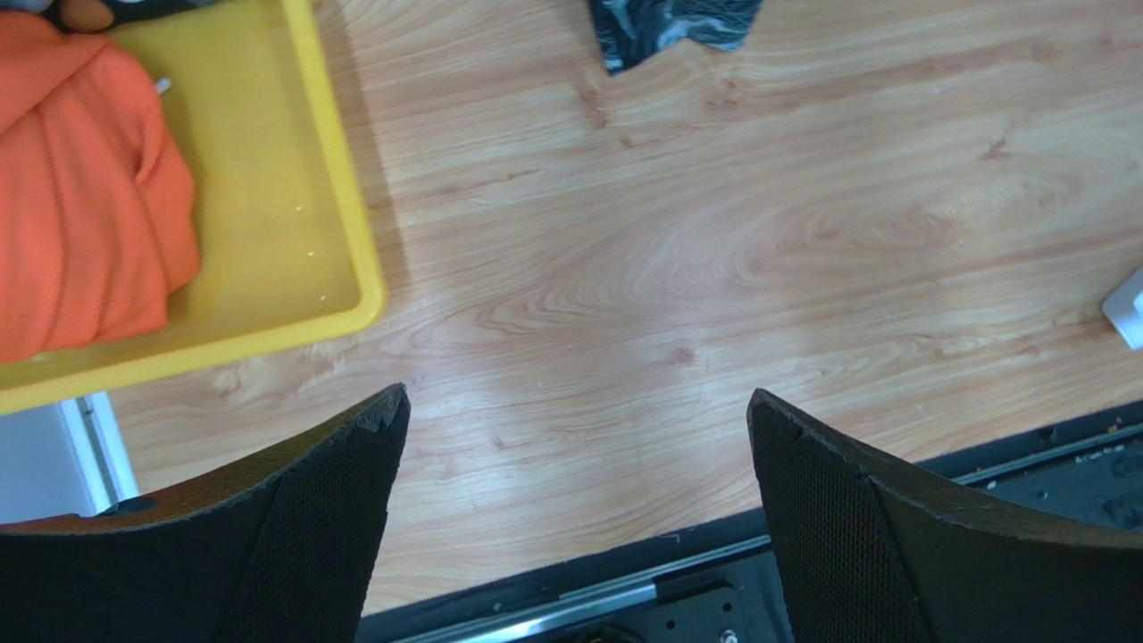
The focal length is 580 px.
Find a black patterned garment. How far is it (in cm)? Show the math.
Position in the image: (712, 28)
Edge pixels: (597, 37), (744, 37)
Size in the image = 744 - 597 = 147 px
Physical size ≈ 9.1 cm
Distance from the camera = focal length × physical size / size in the image = 580 × 9.1 / 147 = 35.9 cm
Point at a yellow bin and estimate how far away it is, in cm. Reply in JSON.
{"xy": [287, 288], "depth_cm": 34.6}
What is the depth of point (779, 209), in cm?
38.3
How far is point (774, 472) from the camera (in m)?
0.127
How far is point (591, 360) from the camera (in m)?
0.375
